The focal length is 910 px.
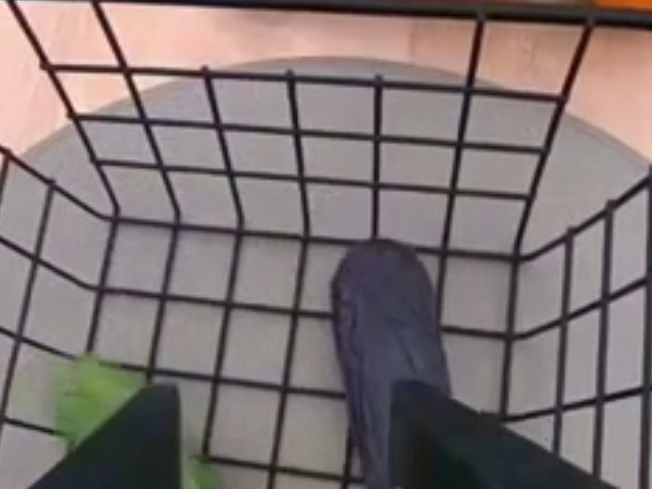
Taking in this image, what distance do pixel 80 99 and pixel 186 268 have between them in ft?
0.296

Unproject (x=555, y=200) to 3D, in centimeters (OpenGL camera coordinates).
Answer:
(8.2, 1.6, -34.7)

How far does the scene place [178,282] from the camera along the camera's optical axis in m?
0.347

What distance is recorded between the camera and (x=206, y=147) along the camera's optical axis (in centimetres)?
36.1

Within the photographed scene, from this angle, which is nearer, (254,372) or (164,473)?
(164,473)

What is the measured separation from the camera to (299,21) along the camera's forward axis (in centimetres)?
37.8

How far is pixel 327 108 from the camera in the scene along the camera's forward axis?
364mm

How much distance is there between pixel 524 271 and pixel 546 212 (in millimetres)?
24

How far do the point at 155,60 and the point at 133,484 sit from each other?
0.321 metres

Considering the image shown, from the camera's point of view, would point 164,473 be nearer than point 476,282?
Yes

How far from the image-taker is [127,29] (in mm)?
383

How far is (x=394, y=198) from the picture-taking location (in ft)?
1.149

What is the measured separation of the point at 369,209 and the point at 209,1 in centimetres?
12.9

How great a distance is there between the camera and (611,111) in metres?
0.359

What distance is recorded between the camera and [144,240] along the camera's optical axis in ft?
1.158

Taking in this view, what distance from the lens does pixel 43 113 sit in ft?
1.227

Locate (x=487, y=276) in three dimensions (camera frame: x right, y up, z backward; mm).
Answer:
(57, -12, -341)

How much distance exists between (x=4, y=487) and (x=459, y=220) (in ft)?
0.645

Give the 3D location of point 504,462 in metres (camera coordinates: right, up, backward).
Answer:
(0.016, -0.020, -0.085)

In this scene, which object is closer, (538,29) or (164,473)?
(164,473)

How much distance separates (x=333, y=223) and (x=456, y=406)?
24.9 cm
